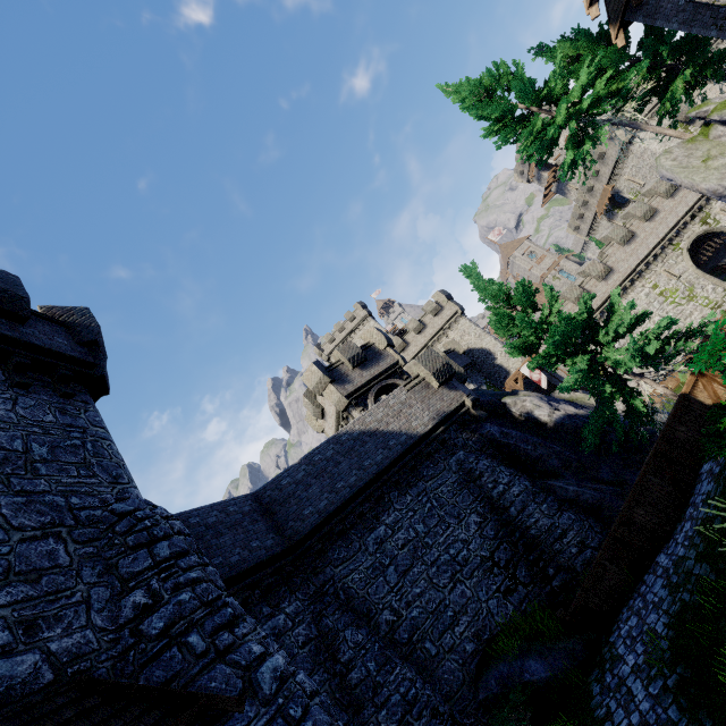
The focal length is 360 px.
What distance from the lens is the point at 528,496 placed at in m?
14.3

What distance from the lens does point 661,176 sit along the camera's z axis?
15773 mm

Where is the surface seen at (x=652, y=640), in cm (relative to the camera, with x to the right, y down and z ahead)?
(602, 576, 754)

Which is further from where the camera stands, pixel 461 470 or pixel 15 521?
pixel 461 470

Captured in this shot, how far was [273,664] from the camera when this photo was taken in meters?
6.35

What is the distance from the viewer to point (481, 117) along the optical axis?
20.3m

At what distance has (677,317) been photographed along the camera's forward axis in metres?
30.7

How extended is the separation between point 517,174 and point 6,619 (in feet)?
275

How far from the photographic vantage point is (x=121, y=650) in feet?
18.6

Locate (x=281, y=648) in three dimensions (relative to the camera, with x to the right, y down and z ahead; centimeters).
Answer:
(-232, 817, 1039)

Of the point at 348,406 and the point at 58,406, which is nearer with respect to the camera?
the point at 58,406

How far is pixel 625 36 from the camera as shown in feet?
60.3

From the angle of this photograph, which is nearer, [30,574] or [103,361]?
[30,574]

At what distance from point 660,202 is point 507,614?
38.7 metres

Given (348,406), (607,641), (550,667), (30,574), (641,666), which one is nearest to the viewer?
(30,574)

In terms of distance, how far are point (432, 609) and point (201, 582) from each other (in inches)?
348

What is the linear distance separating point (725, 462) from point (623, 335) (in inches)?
255

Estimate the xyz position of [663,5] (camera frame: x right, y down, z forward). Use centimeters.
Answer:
(1263, -1507, 1528)

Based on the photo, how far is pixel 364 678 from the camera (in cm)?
1047

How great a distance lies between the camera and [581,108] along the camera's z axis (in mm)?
16766

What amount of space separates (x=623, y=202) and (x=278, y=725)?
6895cm

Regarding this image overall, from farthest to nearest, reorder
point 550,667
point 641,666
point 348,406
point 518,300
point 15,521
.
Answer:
point 348,406 > point 518,300 > point 550,667 > point 641,666 > point 15,521

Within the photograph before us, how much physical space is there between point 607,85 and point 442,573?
2554 centimetres
